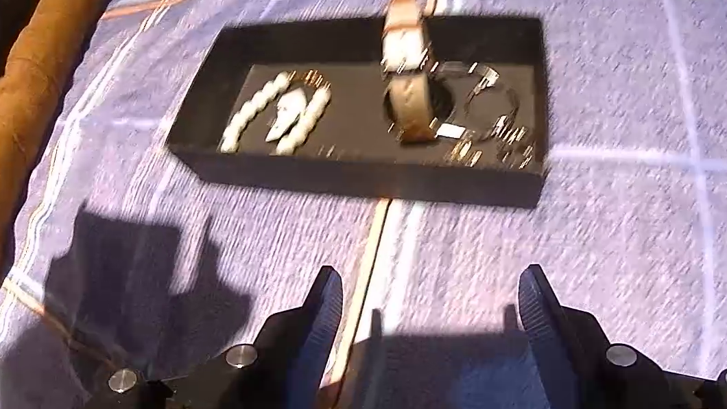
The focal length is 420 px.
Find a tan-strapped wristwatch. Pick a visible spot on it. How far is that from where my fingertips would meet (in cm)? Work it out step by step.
Where the fingertips would meet: at (430, 281), depth ≈ 12.9 cm
Tan-strapped wristwatch: at (408, 57), depth ≈ 18.8 cm
Forward = object depth − fingertip depth = 18.8 − 12.9 = 5.9 cm
Right of the fingertips ≈ -1.0 cm
Down from the fingertips ≈ -8.6 cm
Straight-line distance = √(forward² + right² + down²) = √(5.9² + (-1.0)² + (-8.6)²) = 10.5 cm
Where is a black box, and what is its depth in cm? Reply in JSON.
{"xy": [225, 85], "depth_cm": 25.1}
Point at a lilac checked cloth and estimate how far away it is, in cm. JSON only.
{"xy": [712, 212], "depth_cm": 17.8}
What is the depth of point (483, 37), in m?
0.228
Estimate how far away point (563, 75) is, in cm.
23.4
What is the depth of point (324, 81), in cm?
25.9
